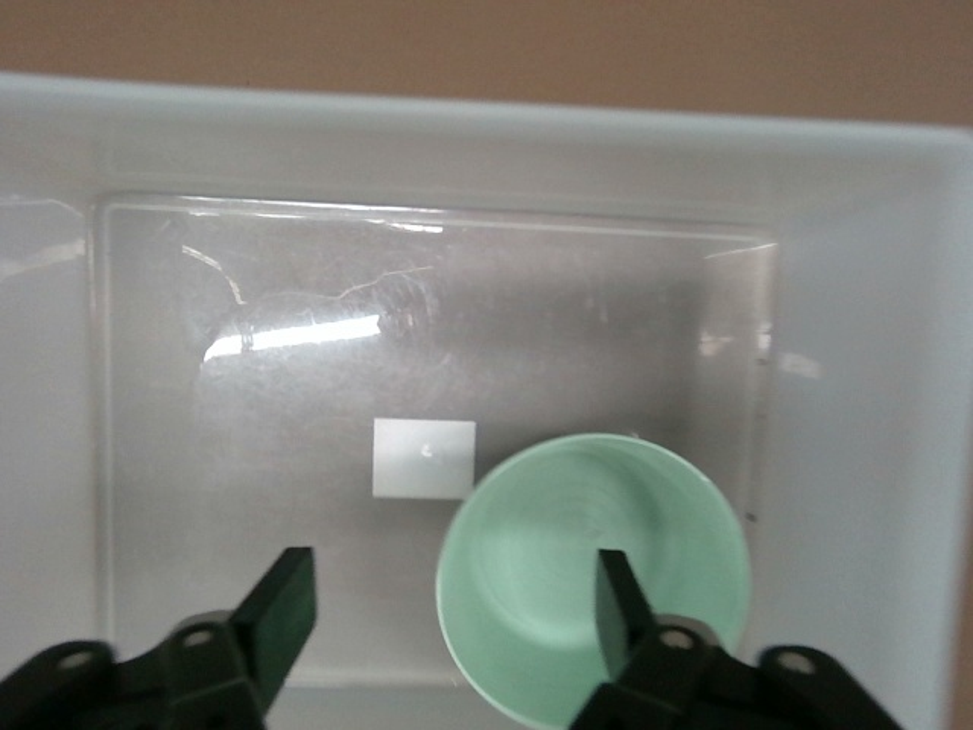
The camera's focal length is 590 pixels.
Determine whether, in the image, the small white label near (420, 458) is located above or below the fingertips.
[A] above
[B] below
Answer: A
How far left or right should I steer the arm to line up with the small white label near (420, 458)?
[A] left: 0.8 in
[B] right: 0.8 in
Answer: A
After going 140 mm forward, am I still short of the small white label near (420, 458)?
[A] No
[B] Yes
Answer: A
